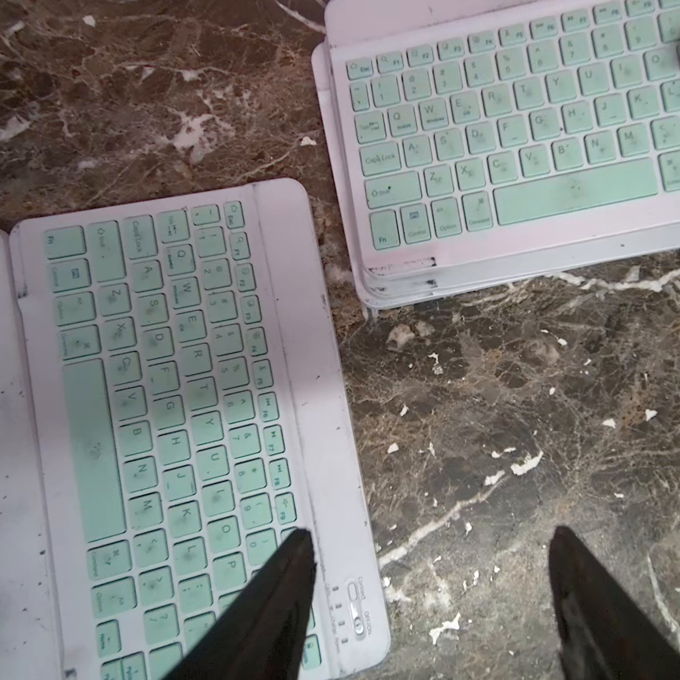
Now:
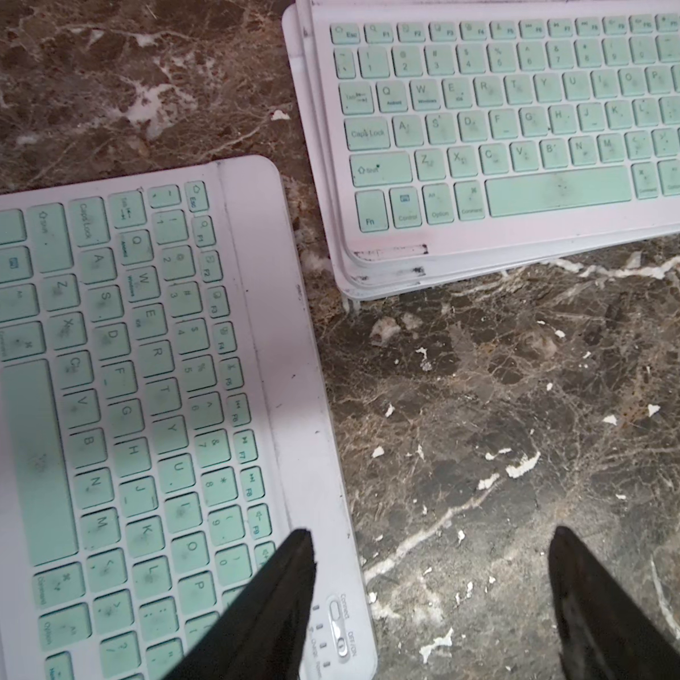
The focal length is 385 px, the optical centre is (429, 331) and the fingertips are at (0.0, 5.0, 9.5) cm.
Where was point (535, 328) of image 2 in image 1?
[539, 336]
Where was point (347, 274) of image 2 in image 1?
[366, 285]
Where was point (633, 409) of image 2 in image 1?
[631, 414]
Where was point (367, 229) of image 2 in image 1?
[380, 246]
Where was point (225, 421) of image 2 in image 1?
[256, 417]
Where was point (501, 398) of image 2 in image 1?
[507, 401]
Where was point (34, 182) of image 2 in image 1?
[92, 202]
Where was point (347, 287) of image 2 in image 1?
[366, 297]
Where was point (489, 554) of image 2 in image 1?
[494, 545]
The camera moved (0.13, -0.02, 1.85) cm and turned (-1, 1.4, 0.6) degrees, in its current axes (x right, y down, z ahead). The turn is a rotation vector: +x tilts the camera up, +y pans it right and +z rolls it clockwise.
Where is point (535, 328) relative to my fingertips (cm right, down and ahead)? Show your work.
Match in image 1: (539, 336)
Lens distortion: small
With the camera's turn undone = (539, 336) rotated by (1, -1.4, -0.6) degrees = (529, 328)
Parallax in x = 529 - 535 = -6 px, too small to triangulate
Estimated depth ≈ 21.9 cm
Right of the camera = (x - centre x) × depth / focal length = (535 - 429) × 21.9 / 385 = 6.0 cm
Down from the camera = (y - centre y) × depth / focal length = (328 - 331) × 21.9 / 385 = -0.2 cm
From the fingertips = (right, down, depth) - fingertips = (6.0, -0.2, 21.9) - (0.0, 5.0, 9.5) = (6.0, -5.2, 12.4) cm
Is that point where the fingertips would close? no
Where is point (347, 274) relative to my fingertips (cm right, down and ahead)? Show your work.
Match in image 1: (366, 285)
Lens distortion: small
With the camera's turn undone = (366, 285) rotated by (1, -1.4, -0.6) degrees = (356, 279)
Parallax in x = 356 - 347 = 9 px, too small to triangulate
Estimated depth ≈ 18.7 cm
Right of the camera ≈ -4.0 cm
Down from the camera ≈ -2.6 cm
From the fingertips = (right, down, depth) - fingertips = (-4.0, -2.6, 18.7) - (0.0, 5.0, 9.5) = (-4.0, -7.6, 9.2) cm
Is that point where the fingertips would close? no
